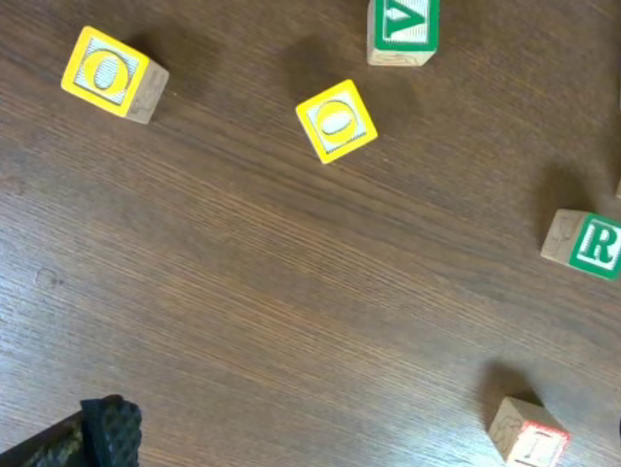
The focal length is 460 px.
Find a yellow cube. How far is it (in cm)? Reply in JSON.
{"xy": [335, 119], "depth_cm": 22.1}
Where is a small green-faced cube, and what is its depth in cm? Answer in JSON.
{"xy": [587, 240], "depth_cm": 24.3}
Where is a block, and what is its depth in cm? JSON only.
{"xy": [112, 75], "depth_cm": 20.7}
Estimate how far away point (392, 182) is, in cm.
25.9
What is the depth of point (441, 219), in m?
0.265
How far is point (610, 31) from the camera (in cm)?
25.6
